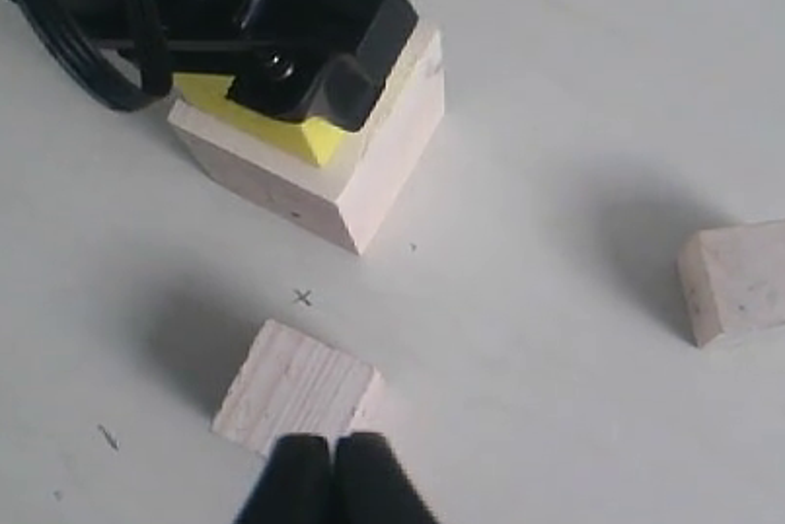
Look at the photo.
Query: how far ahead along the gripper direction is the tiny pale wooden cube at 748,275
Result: 9.2 inches
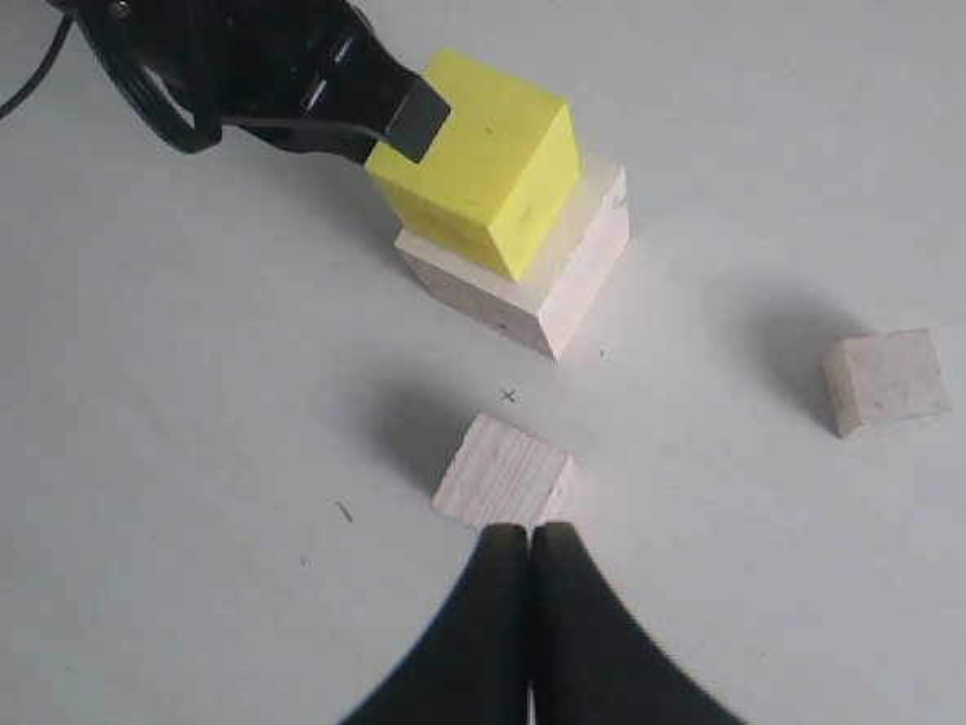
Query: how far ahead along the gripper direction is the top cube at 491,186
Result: 8.1 inches
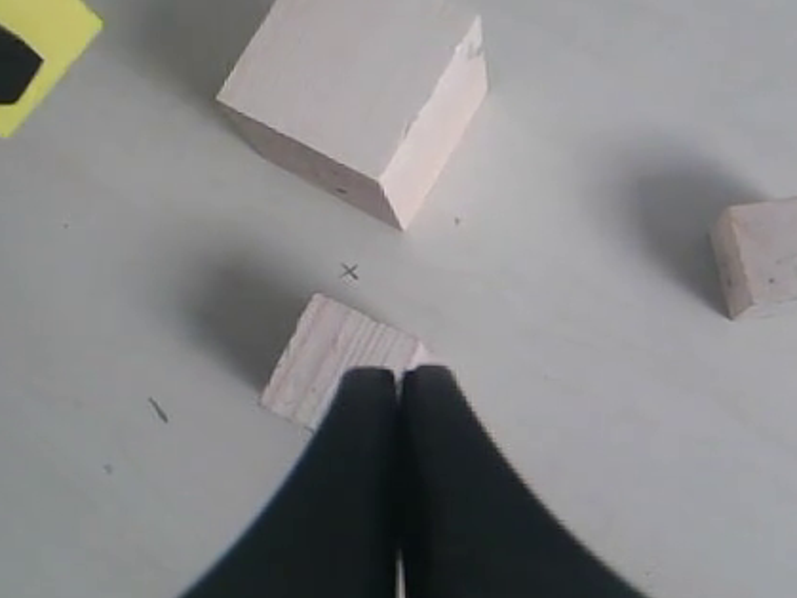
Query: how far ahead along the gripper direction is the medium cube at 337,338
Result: 9.0 inches
